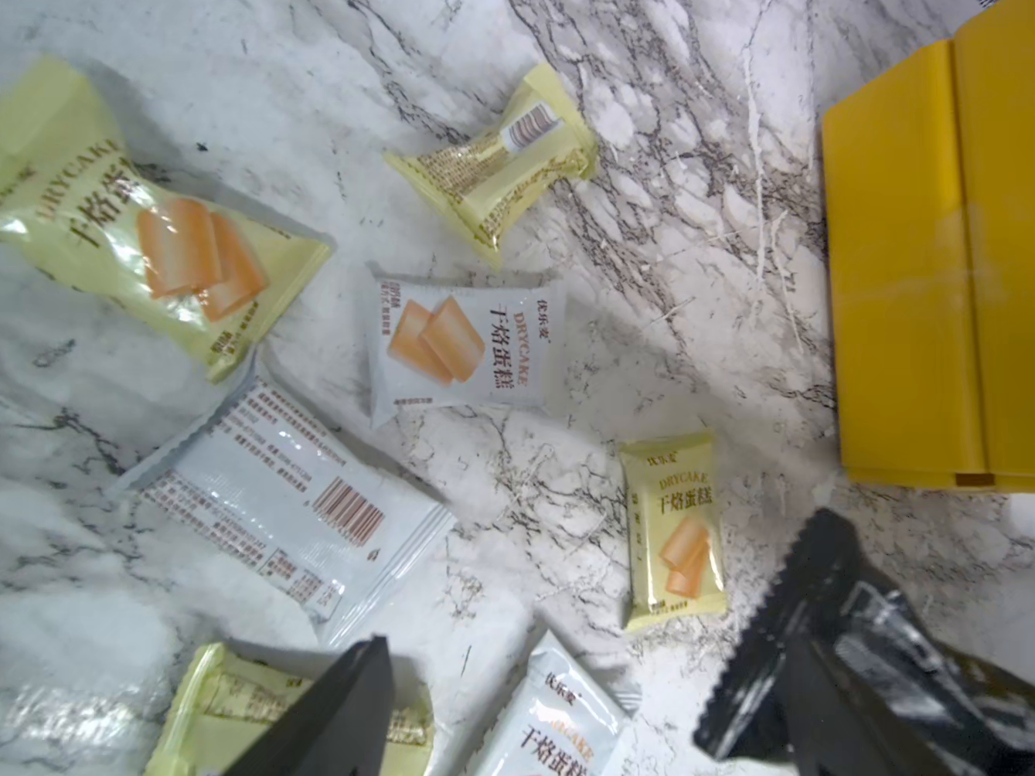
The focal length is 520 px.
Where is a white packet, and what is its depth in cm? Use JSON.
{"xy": [328, 525], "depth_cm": 16.6}
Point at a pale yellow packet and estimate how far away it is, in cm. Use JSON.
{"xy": [488, 177], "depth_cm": 19.2}
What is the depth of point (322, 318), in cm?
18.3
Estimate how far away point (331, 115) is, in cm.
19.0
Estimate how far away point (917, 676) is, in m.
0.101
